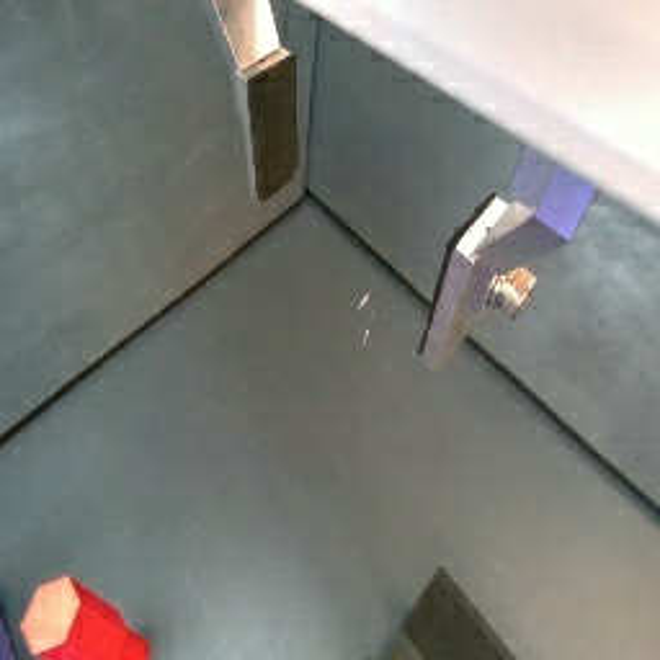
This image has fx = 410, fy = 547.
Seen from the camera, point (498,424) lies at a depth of 12.6 inches.
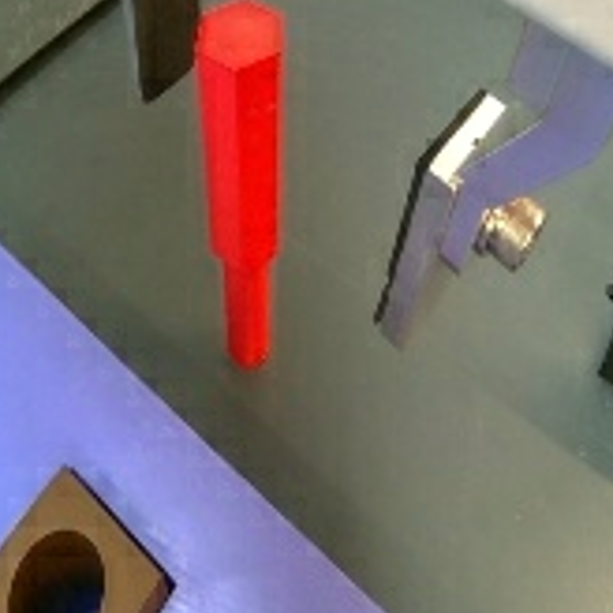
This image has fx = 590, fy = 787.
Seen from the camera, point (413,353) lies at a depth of 8.6 inches.
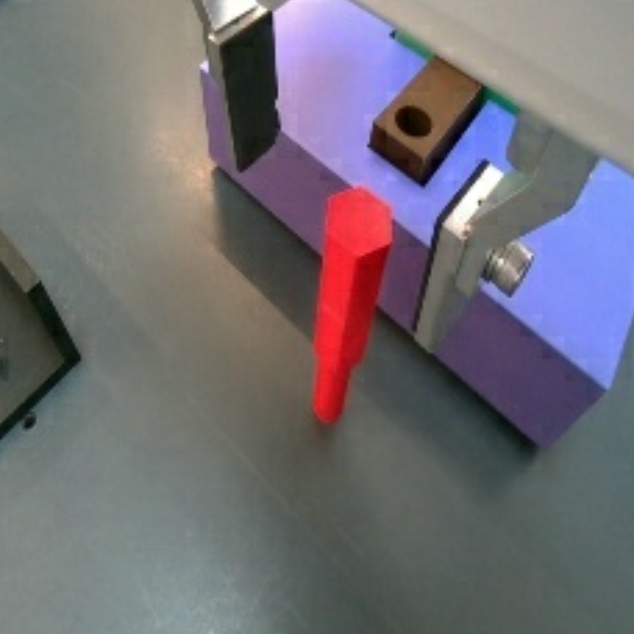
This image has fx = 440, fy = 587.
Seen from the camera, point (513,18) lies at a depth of 2.5 inches.
